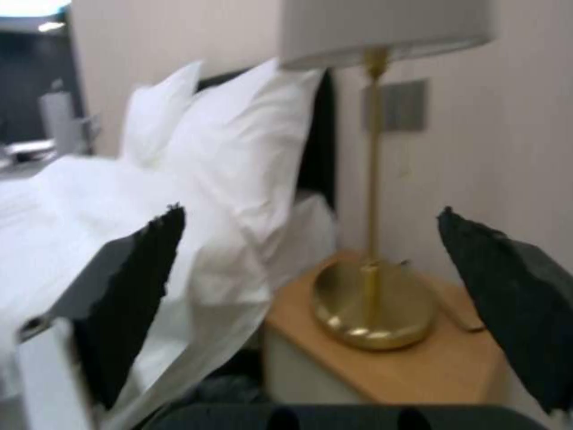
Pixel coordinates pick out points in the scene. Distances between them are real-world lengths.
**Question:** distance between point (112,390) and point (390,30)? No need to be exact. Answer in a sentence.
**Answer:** The distance separating point (112,390) and point (390,30) is roughly 14 inches.

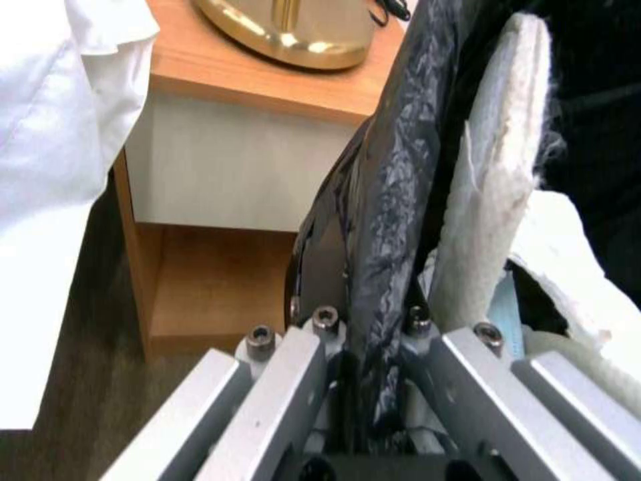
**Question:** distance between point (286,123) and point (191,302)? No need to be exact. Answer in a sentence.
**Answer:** The distance separating point (286,123) and point (191,302) is roughly 15 inches.

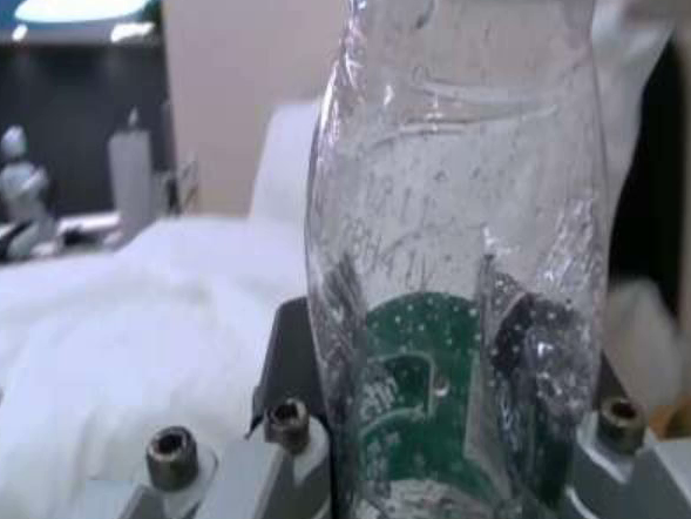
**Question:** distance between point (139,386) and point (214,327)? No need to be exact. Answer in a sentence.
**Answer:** The distance separating point (139,386) and point (214,327) is roughly 7 inches.

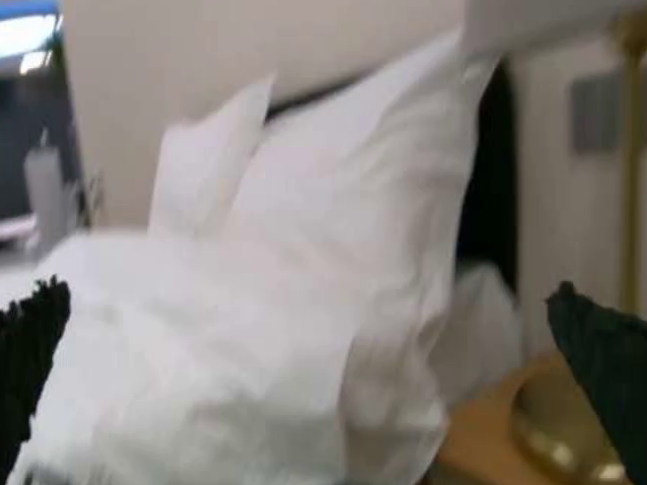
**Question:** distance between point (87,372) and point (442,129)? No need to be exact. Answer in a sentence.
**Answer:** The distance separating point (87,372) and point (442,129) is roughly 25 inches.

